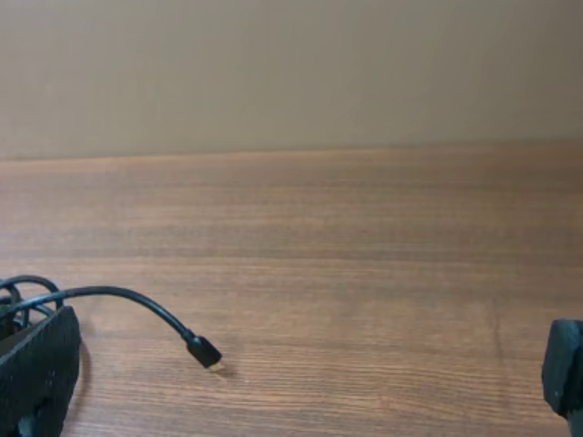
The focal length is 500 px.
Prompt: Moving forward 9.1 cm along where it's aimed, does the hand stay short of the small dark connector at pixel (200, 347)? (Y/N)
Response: Y.

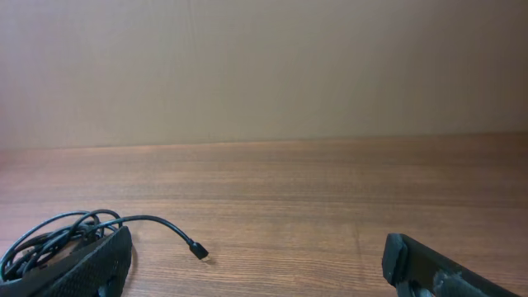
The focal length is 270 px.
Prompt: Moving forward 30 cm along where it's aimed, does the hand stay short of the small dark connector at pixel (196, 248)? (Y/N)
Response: N.

